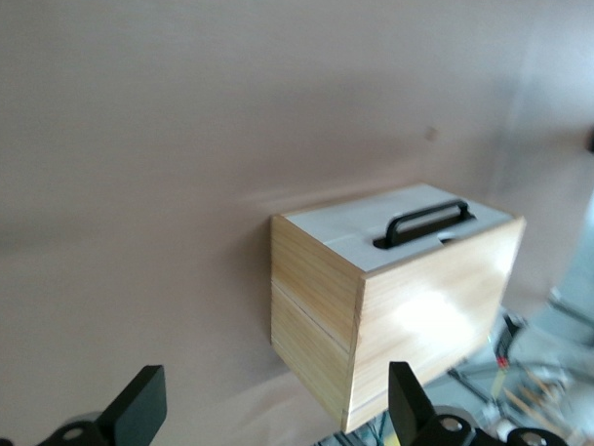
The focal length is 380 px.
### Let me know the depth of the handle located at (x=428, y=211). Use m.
0.522 metres

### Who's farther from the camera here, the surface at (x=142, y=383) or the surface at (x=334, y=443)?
the surface at (x=334, y=443)

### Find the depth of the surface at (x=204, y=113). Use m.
0.451 metres

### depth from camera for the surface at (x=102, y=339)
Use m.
0.482 metres

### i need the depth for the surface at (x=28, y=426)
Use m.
0.469 metres

